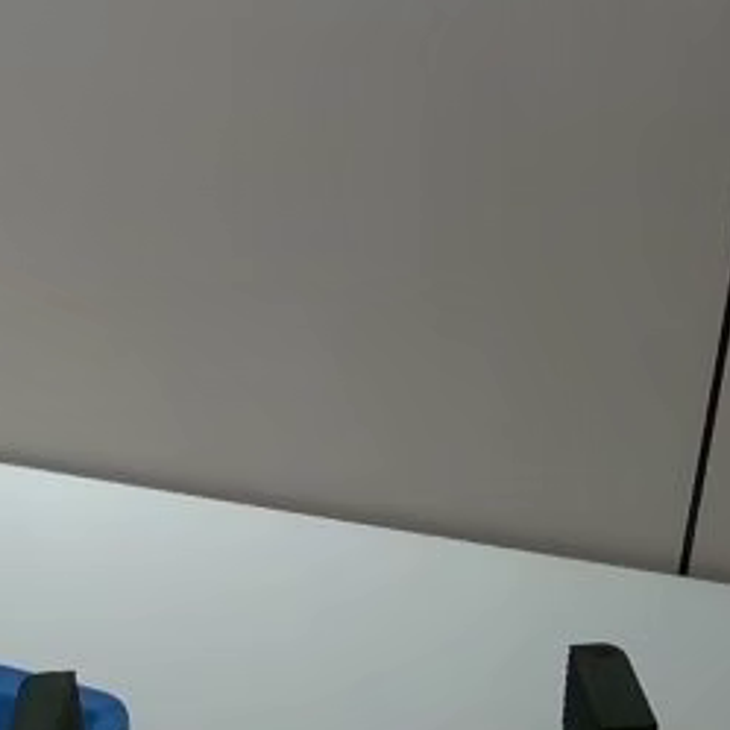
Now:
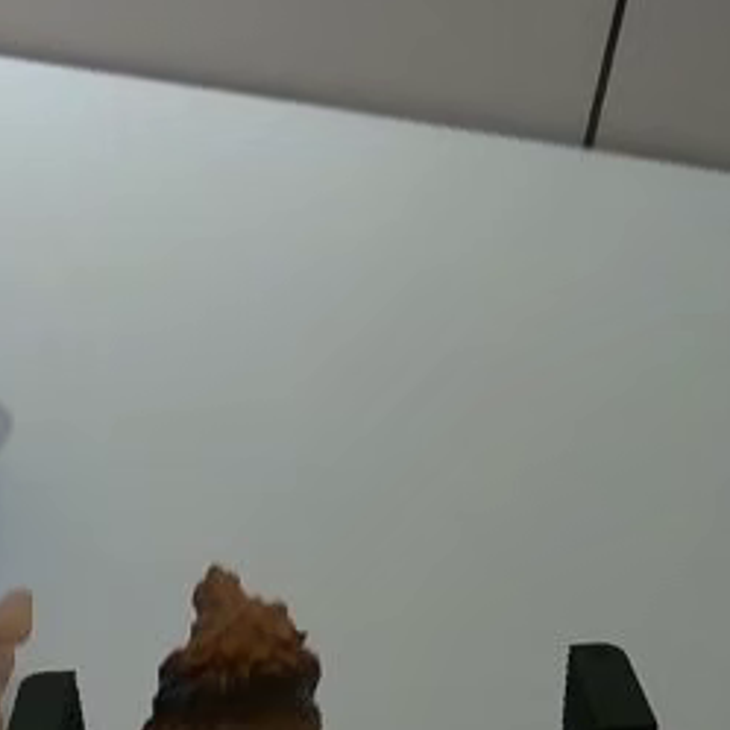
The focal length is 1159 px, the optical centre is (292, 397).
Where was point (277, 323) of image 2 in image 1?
out of view
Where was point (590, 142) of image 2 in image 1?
[685, 570]
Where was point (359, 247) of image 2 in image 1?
[473, 687]
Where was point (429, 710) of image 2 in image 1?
out of view
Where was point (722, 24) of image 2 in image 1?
out of view
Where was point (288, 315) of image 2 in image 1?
out of view
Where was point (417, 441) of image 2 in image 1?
out of view
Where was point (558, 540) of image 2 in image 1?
out of view
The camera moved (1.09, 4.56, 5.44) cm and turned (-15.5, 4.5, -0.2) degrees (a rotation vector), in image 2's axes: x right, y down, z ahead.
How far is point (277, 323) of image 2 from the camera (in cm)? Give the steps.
Same point in image 1: out of view, so can't triangulate
Depth by eye ≈ 41.2 cm
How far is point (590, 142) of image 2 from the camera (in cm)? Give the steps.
Same point in image 1: (685, 570)
Lens distortion: small
Corrected for the turn = (685, 570) rotated by (15.5, -4.5, 0.2) degrees = (584, 255)
Disparity in y = 255 - 142 = 113 px
Pixels from centre = 255 - 397 = -142 px
Depth = (focal length × move down - pixels from centre × move ahead) / disparity = (1159 × 4.56 - (-142) × 5.44) / 113 = (5285.04 - (-772.48)) / 113 = 6057.52 / 113 = 53.6 cm
